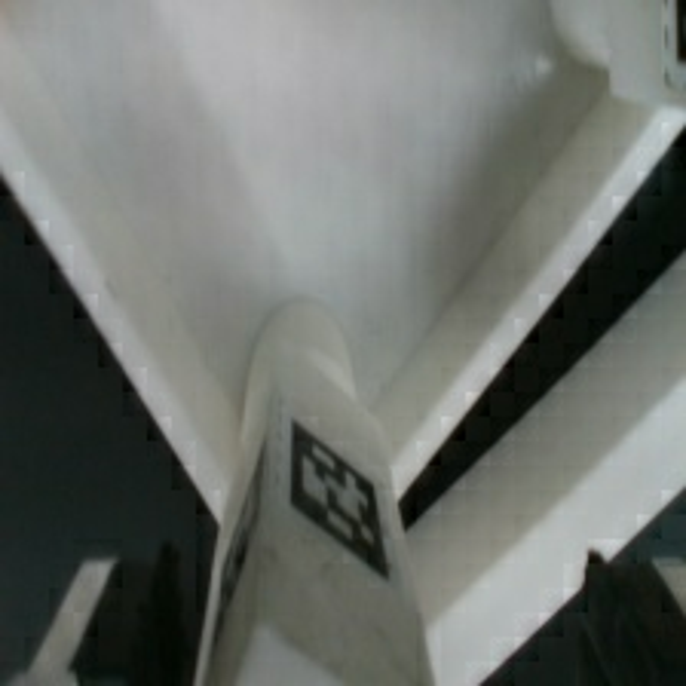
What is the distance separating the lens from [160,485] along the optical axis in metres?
0.155

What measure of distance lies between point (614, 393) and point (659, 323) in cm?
2.0

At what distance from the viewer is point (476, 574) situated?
150 mm

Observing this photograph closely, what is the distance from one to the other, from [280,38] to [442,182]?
5.3 centimetres

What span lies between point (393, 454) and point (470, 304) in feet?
0.115

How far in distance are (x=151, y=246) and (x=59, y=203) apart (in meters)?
0.026

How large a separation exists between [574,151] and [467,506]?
7.1cm

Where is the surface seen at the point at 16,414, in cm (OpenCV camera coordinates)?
(-10.0, 1.3, 14.6)

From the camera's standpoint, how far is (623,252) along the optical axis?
158 mm

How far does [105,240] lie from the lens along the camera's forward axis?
0.422 ft

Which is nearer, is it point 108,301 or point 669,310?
point 108,301

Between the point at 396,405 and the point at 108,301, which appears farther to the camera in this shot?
the point at 396,405

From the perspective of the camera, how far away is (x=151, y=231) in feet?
0.455

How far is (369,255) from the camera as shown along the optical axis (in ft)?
0.487

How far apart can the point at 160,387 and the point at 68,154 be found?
0.147 ft

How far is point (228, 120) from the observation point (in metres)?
0.136

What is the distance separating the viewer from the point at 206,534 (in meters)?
0.160

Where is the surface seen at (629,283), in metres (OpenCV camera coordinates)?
(0.093, -0.010, 0.161)

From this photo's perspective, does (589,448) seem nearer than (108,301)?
No

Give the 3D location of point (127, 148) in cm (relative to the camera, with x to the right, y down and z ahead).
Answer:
(-6.1, -2.9, 13.4)

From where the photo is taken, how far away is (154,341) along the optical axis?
0.419 feet
